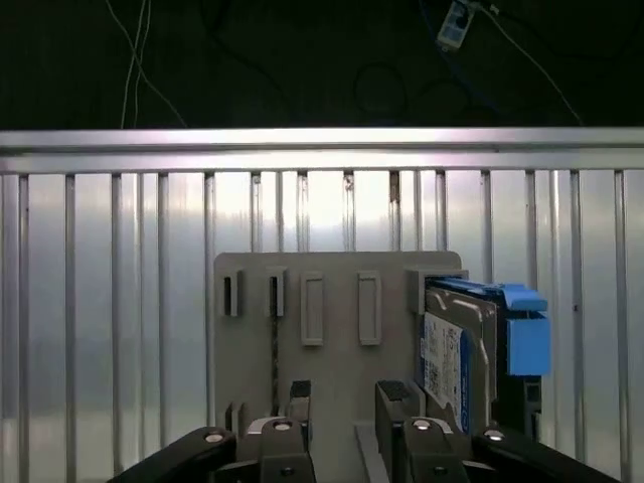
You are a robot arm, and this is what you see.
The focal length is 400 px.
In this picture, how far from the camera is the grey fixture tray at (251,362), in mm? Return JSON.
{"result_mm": 334}

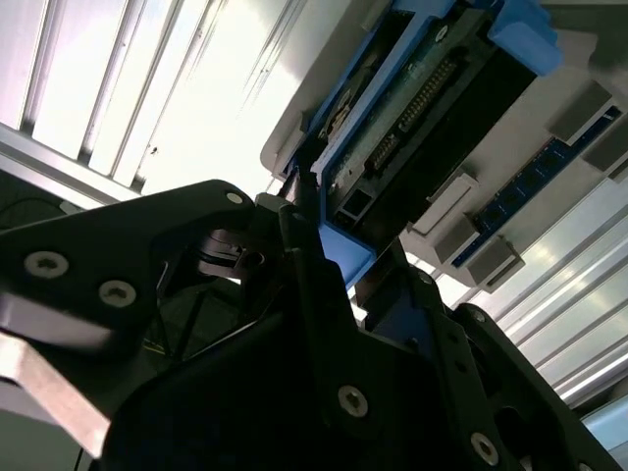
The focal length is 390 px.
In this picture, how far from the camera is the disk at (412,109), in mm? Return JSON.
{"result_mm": 106}

